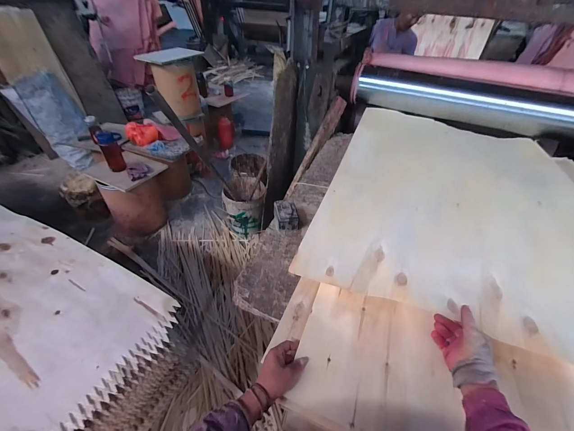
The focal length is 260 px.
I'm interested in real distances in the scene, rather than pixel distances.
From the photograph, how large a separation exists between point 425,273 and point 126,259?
1824 millimetres

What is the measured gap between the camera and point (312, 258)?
0.667 metres

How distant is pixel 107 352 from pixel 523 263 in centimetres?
110.9

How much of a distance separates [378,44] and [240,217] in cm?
201.7

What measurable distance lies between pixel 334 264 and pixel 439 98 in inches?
48.01

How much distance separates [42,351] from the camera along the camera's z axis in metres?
0.644

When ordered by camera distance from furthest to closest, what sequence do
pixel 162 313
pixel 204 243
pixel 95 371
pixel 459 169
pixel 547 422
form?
pixel 204 243
pixel 459 169
pixel 162 313
pixel 95 371
pixel 547 422

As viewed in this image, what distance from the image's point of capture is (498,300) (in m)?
0.573

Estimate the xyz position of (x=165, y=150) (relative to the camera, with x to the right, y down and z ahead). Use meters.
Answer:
(-0.967, -0.513, 2.035)

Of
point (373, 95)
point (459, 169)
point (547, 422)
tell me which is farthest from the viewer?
point (373, 95)

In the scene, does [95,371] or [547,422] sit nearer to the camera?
[547,422]

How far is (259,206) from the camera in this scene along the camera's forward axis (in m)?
1.812

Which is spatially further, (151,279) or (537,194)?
(151,279)

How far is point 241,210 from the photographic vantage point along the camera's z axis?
1791 mm

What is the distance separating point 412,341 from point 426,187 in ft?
1.880

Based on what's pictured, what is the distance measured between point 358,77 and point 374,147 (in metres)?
0.509

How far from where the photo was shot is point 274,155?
1592 millimetres

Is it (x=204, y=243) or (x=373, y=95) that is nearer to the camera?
(x=373, y=95)

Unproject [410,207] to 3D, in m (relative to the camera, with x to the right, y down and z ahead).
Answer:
(0.403, -0.026, 0.837)

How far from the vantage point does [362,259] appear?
66.5 cm

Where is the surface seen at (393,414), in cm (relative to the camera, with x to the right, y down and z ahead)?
(19.1, 35.8, 46.2)

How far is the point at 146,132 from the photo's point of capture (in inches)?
78.99

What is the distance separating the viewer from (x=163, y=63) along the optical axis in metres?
2.083
